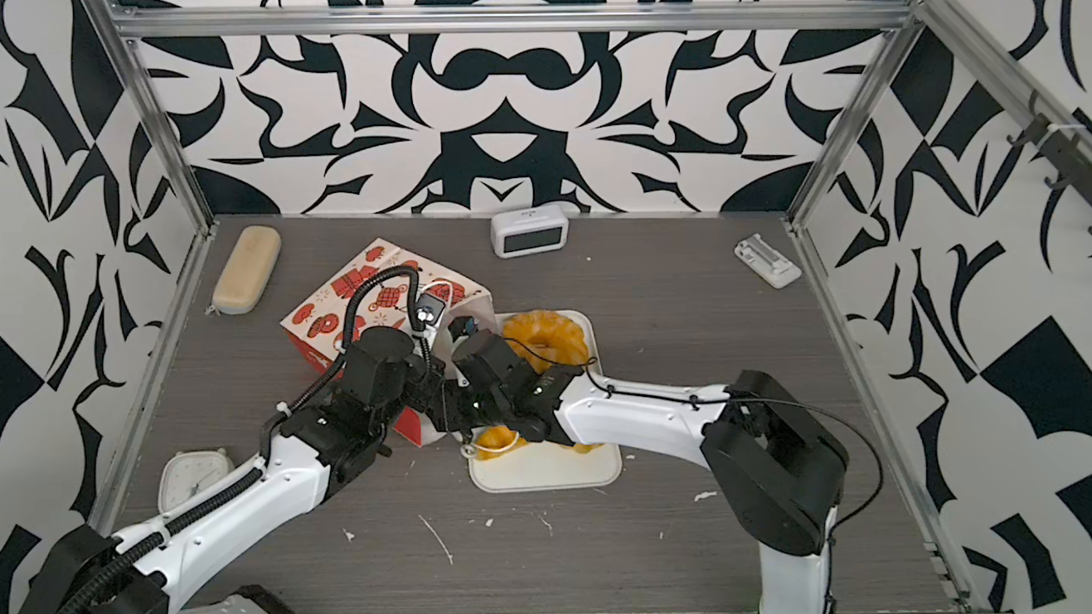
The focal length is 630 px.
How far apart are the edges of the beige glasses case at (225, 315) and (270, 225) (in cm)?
18.8
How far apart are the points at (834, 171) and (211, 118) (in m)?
1.127
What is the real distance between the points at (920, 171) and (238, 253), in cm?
111.3
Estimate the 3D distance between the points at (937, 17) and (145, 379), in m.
1.332
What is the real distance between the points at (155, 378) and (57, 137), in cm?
41.6
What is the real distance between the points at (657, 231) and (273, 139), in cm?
73.2
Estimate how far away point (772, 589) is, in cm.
61.4
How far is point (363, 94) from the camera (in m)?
1.073
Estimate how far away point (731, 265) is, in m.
1.166
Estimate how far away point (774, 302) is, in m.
1.123
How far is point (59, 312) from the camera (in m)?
0.867
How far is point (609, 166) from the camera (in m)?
1.189
